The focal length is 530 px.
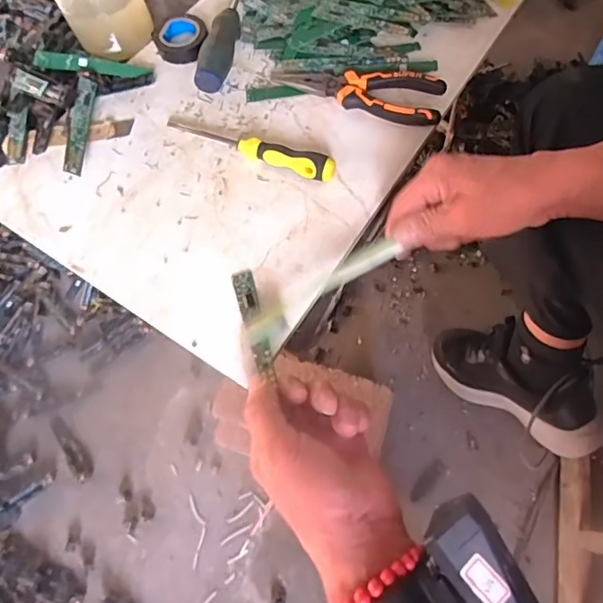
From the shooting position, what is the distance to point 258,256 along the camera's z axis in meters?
0.41

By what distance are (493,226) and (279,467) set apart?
0.20 m

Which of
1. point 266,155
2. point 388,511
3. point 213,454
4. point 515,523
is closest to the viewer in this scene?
point 388,511

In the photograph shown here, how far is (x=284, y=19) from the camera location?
48.5 centimetres

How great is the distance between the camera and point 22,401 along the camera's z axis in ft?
2.74

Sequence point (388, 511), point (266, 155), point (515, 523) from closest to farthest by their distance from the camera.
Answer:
point (388, 511) < point (266, 155) < point (515, 523)

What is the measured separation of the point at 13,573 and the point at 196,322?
1.806 feet

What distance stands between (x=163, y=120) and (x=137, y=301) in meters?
0.17

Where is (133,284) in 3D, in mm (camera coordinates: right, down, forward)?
(-123, -17, 413)

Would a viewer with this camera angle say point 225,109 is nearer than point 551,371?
Yes

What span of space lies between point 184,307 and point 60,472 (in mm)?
506

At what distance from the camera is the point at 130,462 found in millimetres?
792

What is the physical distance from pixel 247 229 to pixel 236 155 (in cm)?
7.3

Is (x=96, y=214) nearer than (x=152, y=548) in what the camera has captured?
Yes

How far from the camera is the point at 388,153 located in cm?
43.9

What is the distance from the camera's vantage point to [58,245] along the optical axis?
0.43 m

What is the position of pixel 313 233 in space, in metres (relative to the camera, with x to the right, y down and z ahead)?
(0.011, -0.056, 0.414)

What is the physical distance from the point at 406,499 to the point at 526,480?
0.16m

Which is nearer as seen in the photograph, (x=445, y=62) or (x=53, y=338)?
(x=445, y=62)

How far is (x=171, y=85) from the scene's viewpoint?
0.48 meters

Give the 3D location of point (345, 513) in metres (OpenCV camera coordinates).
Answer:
(0.025, 0.109, 0.303)

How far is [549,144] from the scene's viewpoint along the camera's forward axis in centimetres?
40.2

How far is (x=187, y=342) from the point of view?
1.275ft
